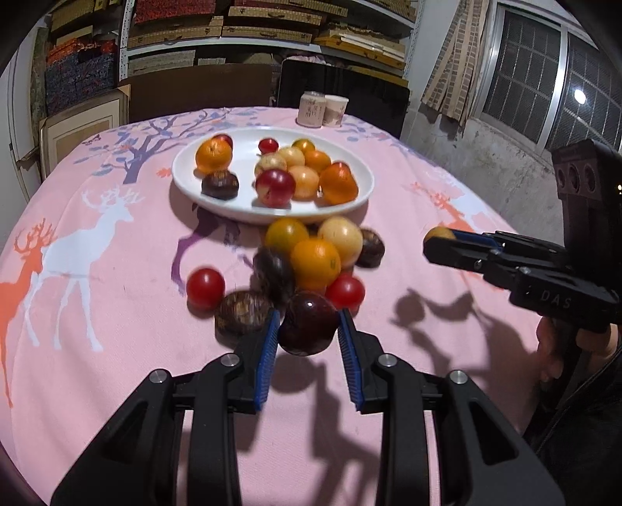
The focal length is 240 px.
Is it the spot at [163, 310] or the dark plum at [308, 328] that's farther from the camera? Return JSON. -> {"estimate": "spot at [163, 310]"}
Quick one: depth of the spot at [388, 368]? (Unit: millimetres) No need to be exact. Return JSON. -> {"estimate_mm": 72}
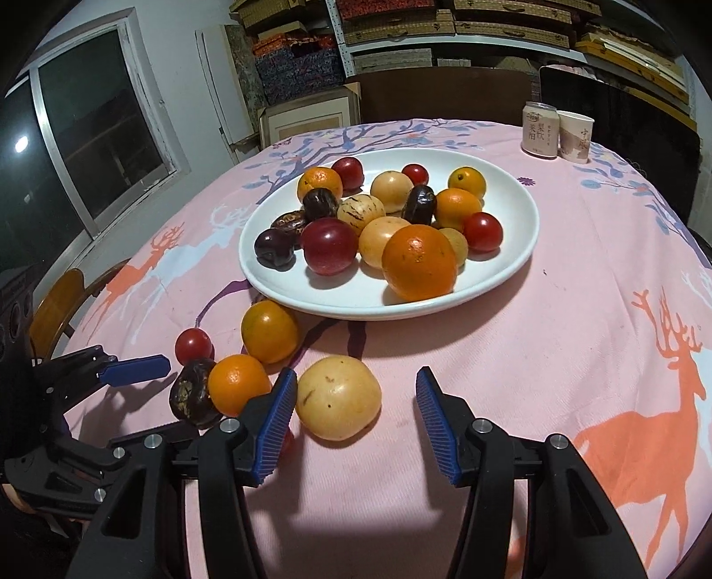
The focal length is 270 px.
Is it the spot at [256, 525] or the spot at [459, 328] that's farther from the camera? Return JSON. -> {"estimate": "spot at [459, 328]"}
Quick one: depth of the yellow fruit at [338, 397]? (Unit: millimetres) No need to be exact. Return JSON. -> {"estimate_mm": 115}
